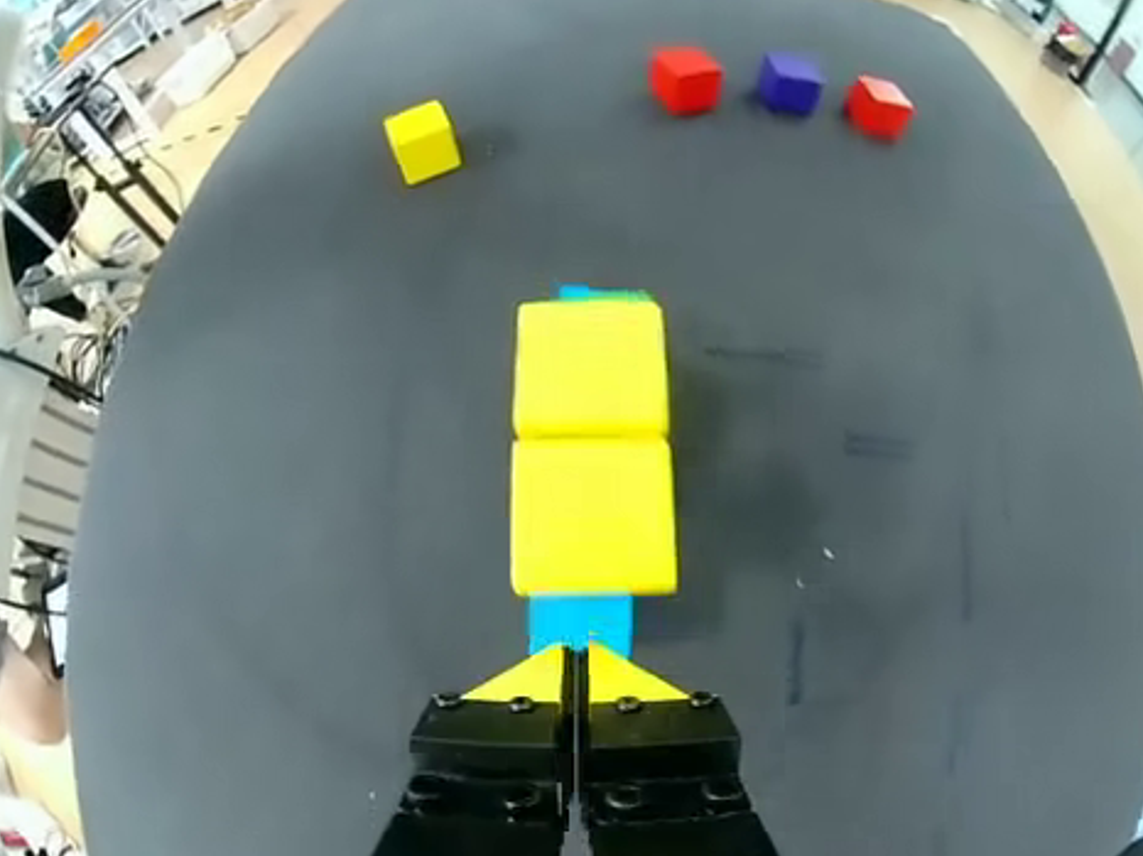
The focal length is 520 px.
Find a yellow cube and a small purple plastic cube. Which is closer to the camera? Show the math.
Yellow cube: pixel (592, 521), depth ≈ 9.6 cm
Small purple plastic cube: pixel (788, 79), depth ≈ 22.5 cm
Compare the depths: 9.6 < 22.5
Closer to the camera: yellow cube
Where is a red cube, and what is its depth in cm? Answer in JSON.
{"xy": [685, 74], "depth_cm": 22.2}
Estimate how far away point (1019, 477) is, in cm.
18.6
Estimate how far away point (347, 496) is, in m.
0.191
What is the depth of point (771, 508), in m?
0.186
